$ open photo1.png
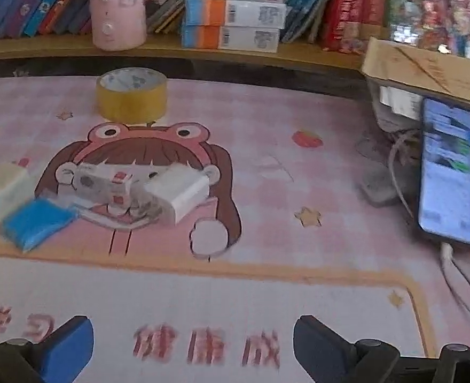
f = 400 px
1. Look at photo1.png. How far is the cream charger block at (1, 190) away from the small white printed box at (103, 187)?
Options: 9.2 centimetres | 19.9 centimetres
9.2 centimetres
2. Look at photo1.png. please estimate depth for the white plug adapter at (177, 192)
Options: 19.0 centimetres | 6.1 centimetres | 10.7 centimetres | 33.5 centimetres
33.5 centimetres
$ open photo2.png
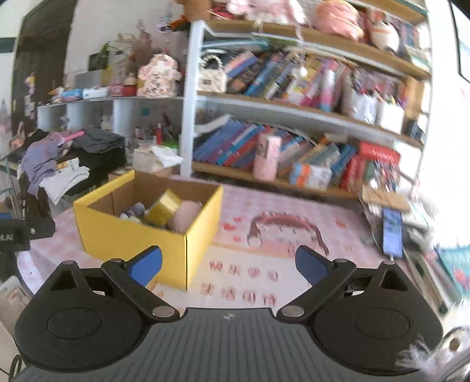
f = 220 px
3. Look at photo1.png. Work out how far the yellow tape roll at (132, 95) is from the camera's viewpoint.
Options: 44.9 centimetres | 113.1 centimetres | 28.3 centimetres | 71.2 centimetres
44.9 centimetres
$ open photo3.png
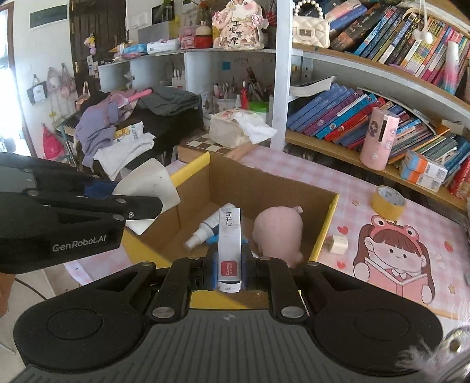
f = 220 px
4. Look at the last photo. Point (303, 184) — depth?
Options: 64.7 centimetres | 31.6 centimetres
31.6 centimetres
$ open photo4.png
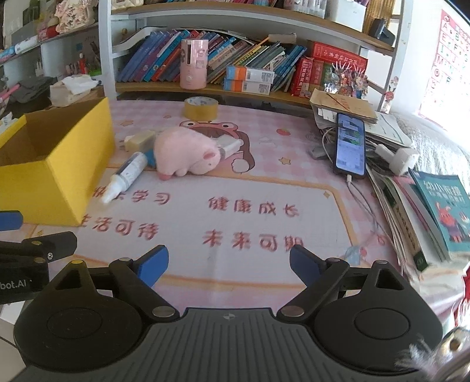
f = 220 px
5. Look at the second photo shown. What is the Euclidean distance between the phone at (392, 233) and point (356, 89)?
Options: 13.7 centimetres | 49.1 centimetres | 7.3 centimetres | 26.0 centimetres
49.1 centimetres
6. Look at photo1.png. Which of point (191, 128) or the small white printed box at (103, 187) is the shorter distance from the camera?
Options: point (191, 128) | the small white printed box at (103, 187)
the small white printed box at (103, 187)
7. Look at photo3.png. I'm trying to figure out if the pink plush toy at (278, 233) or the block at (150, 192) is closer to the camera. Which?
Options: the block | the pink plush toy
the block
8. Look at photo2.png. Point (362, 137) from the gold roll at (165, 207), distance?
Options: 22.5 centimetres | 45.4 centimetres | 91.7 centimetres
91.7 centimetres
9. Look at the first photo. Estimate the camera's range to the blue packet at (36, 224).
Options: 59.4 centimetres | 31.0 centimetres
31.0 centimetres
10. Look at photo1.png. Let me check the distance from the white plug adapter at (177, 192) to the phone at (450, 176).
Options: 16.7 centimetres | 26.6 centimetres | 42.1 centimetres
26.6 centimetres
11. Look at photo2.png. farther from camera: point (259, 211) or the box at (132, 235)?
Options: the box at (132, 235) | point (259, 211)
point (259, 211)
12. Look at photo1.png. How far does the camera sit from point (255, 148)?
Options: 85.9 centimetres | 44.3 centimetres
44.3 centimetres
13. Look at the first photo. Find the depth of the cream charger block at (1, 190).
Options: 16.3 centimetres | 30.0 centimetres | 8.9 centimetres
30.0 centimetres
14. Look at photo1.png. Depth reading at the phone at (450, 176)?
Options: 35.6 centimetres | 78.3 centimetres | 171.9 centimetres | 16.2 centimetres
35.6 centimetres
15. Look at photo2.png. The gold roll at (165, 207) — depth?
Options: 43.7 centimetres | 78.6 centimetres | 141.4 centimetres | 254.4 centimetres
43.7 centimetres
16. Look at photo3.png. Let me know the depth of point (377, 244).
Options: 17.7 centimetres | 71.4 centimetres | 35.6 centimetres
35.6 centimetres
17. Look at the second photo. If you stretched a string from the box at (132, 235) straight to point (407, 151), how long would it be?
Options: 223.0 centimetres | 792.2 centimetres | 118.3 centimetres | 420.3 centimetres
118.3 centimetres
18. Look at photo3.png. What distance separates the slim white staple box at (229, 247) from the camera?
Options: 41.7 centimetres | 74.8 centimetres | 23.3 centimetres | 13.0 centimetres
13.0 centimetres
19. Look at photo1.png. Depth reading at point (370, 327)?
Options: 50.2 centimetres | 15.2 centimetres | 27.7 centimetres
27.7 centimetres
